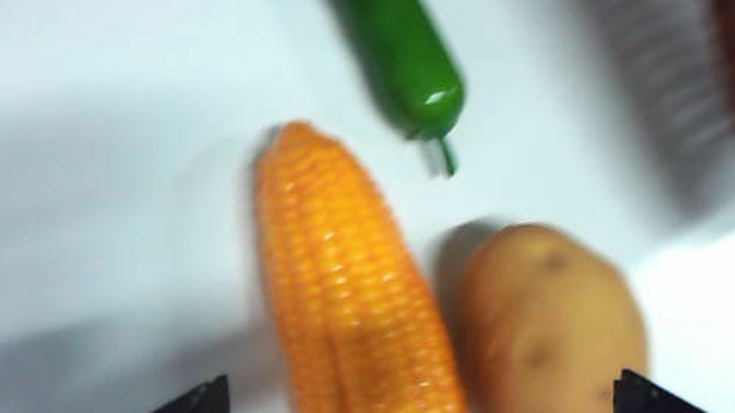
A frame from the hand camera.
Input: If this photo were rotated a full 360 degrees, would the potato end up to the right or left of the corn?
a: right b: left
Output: a
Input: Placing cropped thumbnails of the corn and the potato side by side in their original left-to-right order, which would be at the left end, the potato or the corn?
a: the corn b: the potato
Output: a
